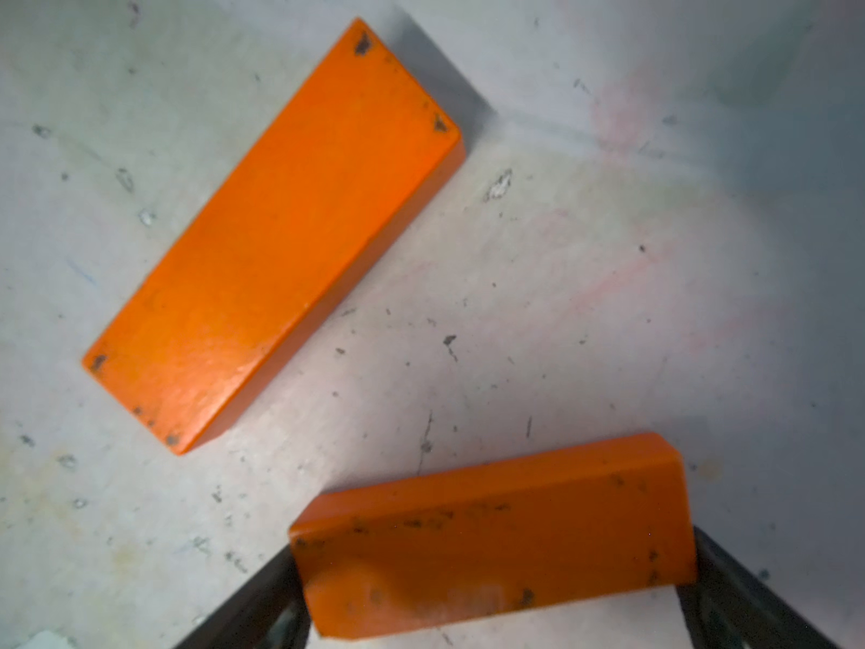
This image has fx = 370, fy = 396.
The gap between the jaw tips and the orange block seen at 414,528 is about 2.6 centimetres.
